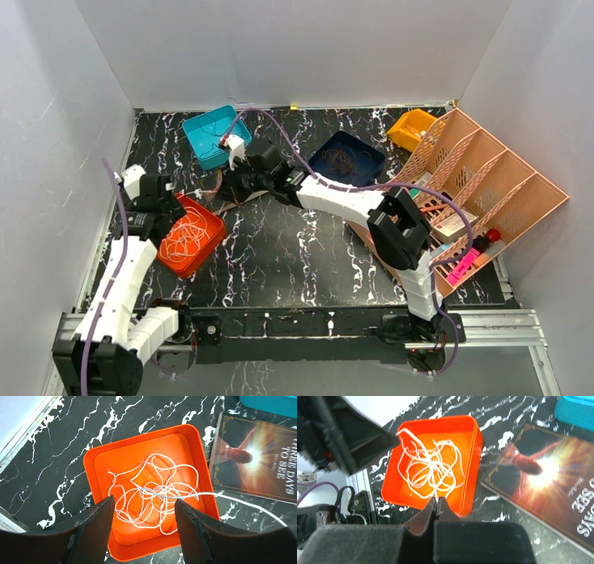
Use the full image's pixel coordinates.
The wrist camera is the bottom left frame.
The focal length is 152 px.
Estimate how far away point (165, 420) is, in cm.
28.5
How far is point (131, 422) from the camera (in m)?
0.282
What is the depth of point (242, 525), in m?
0.303
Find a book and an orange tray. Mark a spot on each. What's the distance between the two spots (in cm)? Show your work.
Book: pixel (255, 466), depth ≈ 28.6 cm
Orange tray: pixel (98, 459), depth ≈ 28.0 cm
Offset in the image plane ≈ 29.8 cm
Depth offset = 28.6 - 28.0 = 0.6 cm
Distance = √(offset in the image plane² + depth offset²) = √(29.8² + 0.6²) = 29.8 cm
